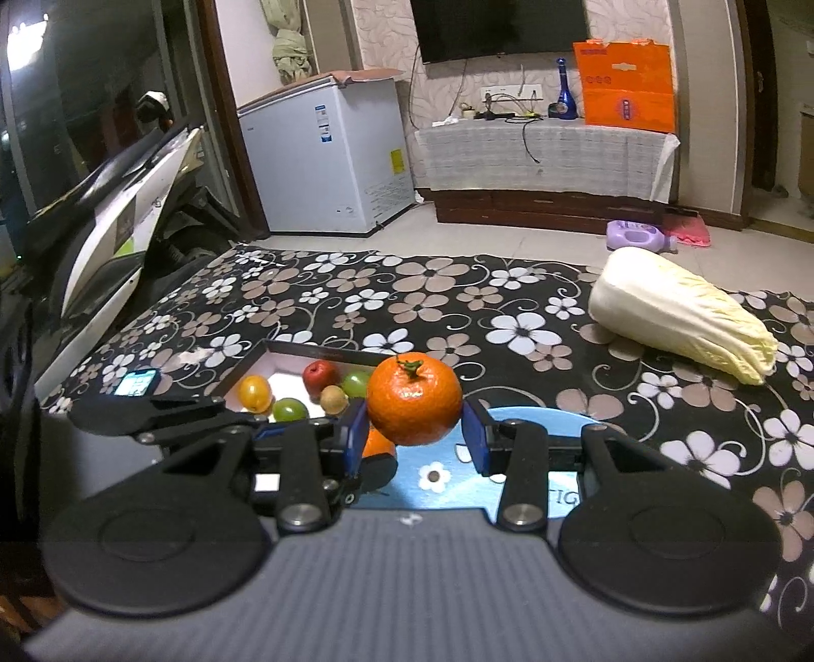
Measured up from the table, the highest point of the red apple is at 3.6cm.
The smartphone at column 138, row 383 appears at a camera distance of 39.6cm.
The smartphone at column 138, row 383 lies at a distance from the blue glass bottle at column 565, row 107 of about 192.0cm.
